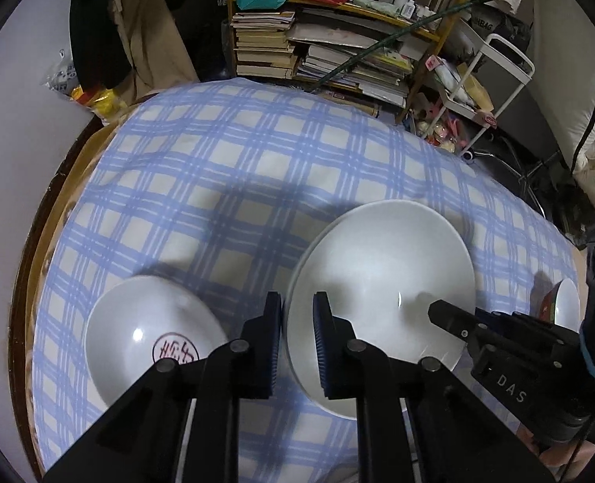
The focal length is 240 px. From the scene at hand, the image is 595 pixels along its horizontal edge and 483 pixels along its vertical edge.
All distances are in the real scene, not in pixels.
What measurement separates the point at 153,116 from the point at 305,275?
0.288m

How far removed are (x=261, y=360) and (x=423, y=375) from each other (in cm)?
5.6

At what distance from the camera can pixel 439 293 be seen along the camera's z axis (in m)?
0.157

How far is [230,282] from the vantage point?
7.22 inches

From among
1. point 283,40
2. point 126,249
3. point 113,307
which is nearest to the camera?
point 113,307

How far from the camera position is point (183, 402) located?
6.3 centimetres

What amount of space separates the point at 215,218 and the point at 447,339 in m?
0.211

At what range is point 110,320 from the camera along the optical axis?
126 mm

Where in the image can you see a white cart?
(494, 84)

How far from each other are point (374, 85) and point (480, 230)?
29.62 inches

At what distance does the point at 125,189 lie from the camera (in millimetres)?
204

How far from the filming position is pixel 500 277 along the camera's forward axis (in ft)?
0.702

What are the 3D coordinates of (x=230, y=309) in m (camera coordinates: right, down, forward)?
(-0.052, 0.052, 0.176)

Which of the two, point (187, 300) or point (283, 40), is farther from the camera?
point (283, 40)

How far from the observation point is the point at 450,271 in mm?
150

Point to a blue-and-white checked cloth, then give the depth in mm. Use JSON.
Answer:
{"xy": [230, 170], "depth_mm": 218}

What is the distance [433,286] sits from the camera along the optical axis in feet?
0.525

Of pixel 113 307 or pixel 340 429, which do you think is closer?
pixel 113 307

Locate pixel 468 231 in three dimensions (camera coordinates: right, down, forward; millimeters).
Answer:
(193, -10, 225)
